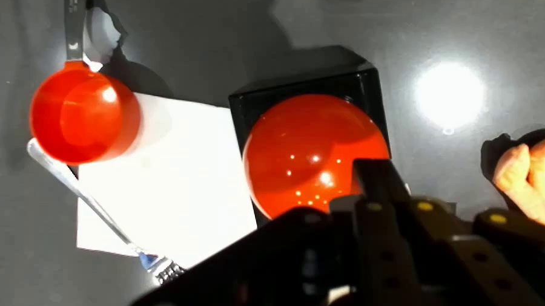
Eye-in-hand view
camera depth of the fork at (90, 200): 40 centimeters
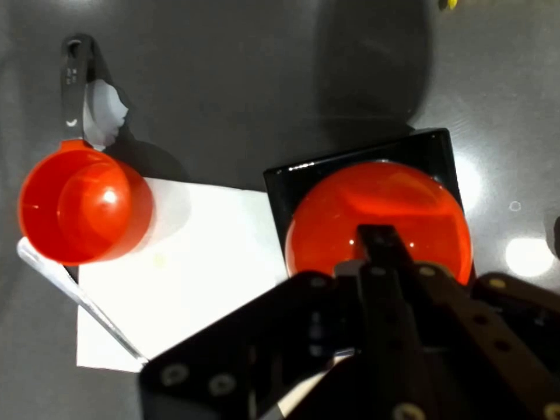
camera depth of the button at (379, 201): 19 centimeters
